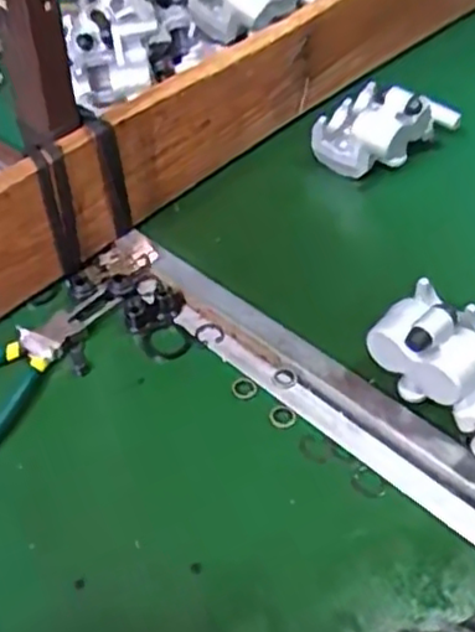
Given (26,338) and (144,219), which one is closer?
(26,338)

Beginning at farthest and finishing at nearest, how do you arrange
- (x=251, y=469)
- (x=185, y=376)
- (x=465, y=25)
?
(x=465, y=25) → (x=185, y=376) → (x=251, y=469)

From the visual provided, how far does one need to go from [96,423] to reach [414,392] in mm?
190

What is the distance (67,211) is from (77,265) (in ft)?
0.154

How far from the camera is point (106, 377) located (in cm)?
48.9

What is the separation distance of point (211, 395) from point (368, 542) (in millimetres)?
126

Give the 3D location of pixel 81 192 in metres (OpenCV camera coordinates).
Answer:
(-0.104, -0.082, 0.510)

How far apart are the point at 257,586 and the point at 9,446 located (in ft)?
0.532

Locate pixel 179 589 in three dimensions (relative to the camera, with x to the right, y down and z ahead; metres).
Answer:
(-0.030, 0.140, 0.399)

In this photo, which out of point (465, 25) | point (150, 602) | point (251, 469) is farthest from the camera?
point (465, 25)

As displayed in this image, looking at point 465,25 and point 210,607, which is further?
point 465,25

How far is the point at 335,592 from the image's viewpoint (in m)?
0.405

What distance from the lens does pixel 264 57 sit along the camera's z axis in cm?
60.5

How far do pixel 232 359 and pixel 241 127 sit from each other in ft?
0.713

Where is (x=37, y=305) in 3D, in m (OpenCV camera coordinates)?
(-0.137, -0.007, 0.525)

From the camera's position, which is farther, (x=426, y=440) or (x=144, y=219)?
(x=144, y=219)

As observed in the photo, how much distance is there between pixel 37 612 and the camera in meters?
0.385

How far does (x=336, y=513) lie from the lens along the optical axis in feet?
1.415

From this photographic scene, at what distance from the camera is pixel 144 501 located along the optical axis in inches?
17.03

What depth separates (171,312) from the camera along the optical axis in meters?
0.526

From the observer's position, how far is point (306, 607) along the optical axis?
0.400 m

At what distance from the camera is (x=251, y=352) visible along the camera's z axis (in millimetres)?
501

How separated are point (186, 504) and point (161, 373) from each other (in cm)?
9.5
